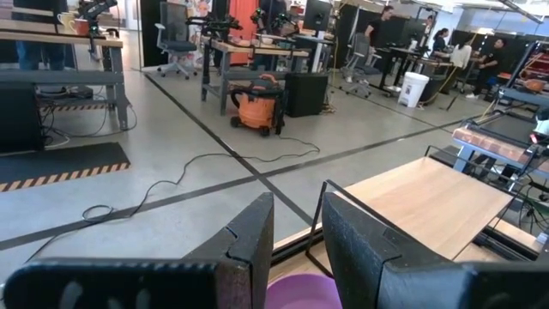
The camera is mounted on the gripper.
Measured along the approach axis, the fingertips are short of the purple plate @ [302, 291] by 0.262 m.
The arm's lateral step to align the jaws with the purple plate is 0.032 m right.
